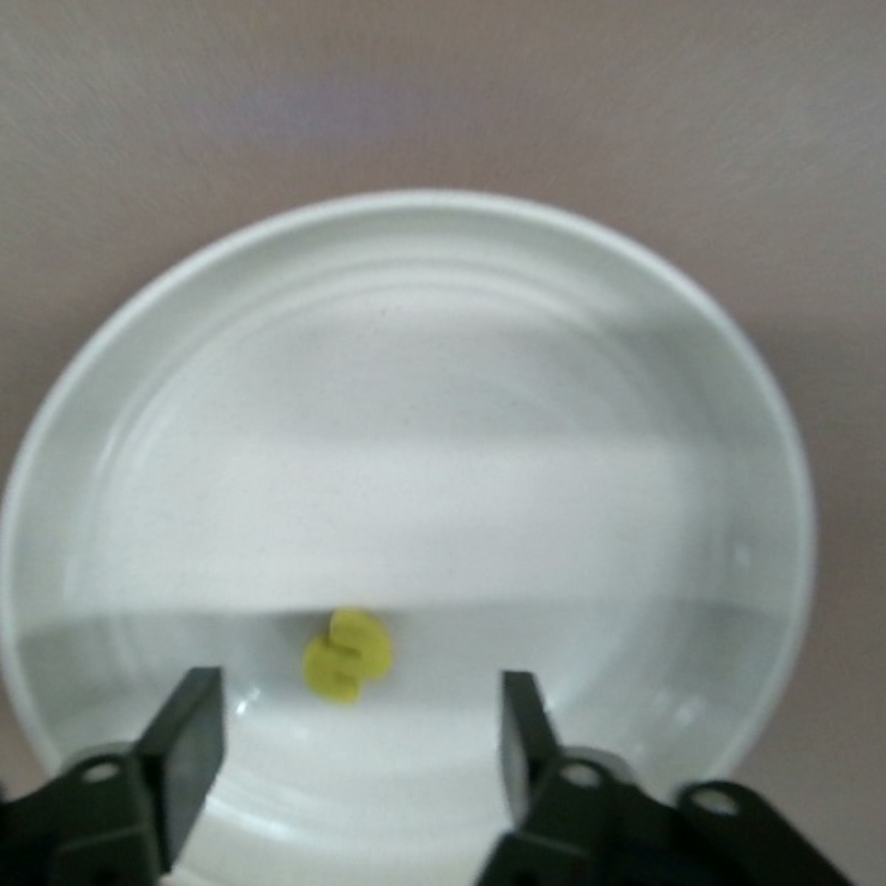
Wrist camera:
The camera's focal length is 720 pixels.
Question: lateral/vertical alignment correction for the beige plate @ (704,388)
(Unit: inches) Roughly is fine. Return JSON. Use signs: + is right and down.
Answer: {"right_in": 3, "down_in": -3}

